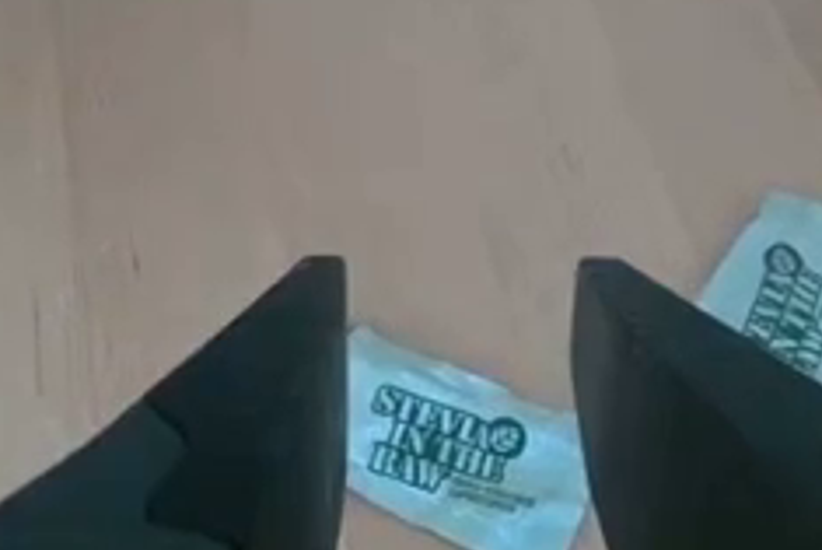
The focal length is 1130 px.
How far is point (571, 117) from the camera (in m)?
0.28
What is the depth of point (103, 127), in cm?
28.3
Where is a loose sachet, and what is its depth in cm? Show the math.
Location: (470, 453)
Opposite edges: (423, 528), (487, 380)
Size in pixels = √((487 - 423)² + (528 - 380)²) = 161 px
Real size ≈ 3.4 cm
Depth = focal length · real size / size in pixels = 1130 · 3.4 / 161 = 23.9 cm
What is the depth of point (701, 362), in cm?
8.0
